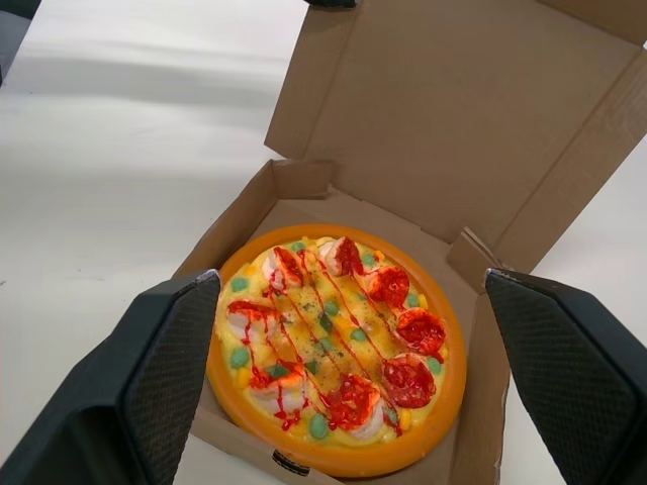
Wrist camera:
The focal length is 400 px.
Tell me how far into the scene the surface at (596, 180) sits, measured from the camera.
26.4 cm
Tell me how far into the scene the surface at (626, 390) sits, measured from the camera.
5.9 cm
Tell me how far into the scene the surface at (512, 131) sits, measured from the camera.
27.6 cm
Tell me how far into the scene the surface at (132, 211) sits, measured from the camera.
28.1 cm
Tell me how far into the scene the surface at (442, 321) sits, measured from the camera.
25.9 cm
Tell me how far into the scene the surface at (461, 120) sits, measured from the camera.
28.6 cm
